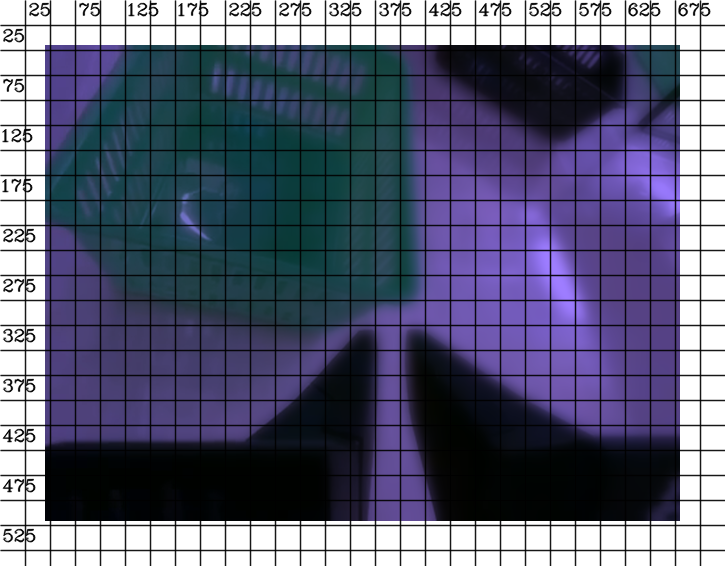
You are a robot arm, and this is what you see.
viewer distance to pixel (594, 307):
269 mm
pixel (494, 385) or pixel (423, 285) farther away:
Pixel (423, 285)
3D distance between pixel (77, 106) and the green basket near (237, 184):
85 mm
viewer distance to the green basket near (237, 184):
218 mm
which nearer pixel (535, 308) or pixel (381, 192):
Pixel (381, 192)
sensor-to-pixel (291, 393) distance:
174 mm
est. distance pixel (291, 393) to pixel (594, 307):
201 mm
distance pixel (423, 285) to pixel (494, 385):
153 mm
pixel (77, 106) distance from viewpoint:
209 mm
